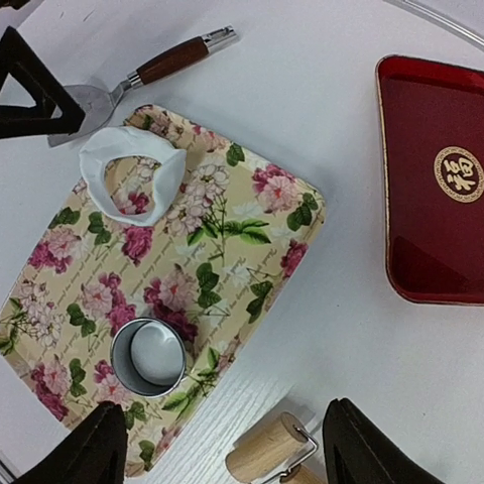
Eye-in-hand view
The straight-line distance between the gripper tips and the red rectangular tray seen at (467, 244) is 10.4 inches.
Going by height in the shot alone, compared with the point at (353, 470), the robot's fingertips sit higher.
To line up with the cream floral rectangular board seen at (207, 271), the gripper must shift left.
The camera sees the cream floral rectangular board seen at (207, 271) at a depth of 11.2 inches.
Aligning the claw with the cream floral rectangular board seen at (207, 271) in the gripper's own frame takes 0.7 inches left and 2.4 inches down.
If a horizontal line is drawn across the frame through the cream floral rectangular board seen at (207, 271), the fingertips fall below it.
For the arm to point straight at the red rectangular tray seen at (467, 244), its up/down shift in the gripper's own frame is 1.0 inches down.
